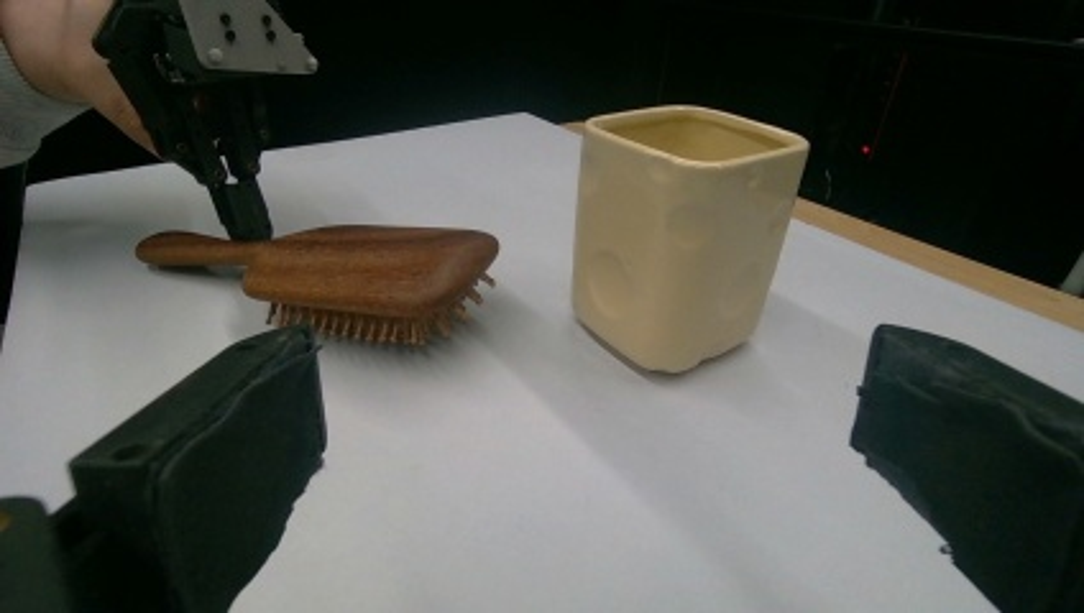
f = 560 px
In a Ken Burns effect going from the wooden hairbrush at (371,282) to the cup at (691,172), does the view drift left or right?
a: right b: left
a: right
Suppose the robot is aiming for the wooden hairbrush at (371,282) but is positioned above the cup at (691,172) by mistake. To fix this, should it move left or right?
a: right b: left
b: left
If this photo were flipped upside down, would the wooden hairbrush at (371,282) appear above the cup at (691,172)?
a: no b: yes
b: yes
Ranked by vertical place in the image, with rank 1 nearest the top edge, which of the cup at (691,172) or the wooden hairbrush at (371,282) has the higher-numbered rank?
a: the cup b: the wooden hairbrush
b: the wooden hairbrush
